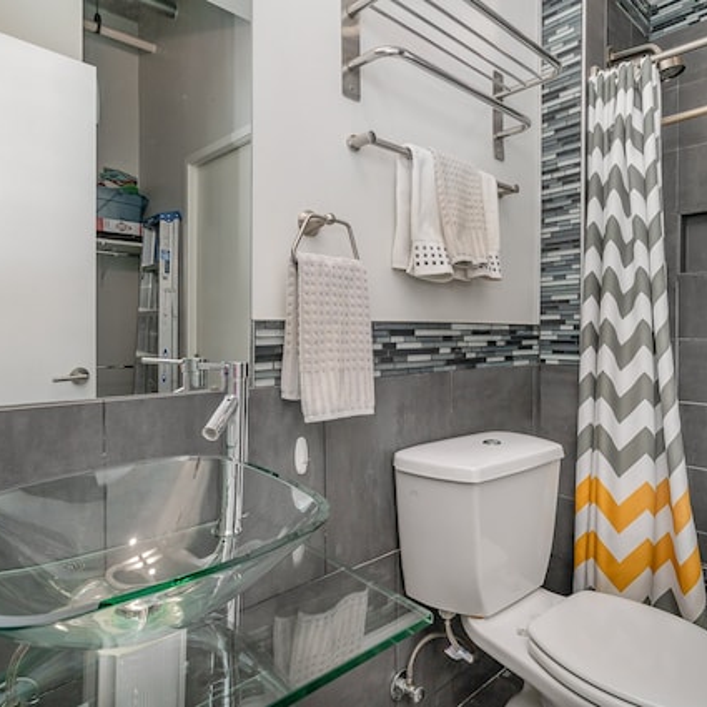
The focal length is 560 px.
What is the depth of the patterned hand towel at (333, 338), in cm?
120.0
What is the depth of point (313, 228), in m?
1.26
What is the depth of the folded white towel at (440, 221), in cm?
147.4
